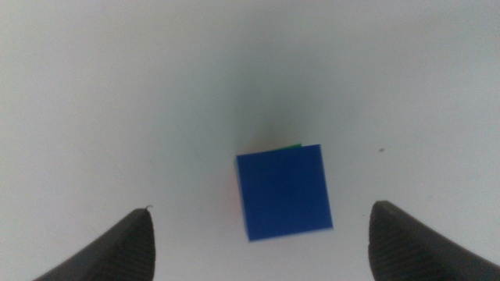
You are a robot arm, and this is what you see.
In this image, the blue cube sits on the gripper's right.
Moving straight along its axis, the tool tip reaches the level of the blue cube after 3.4 inches.
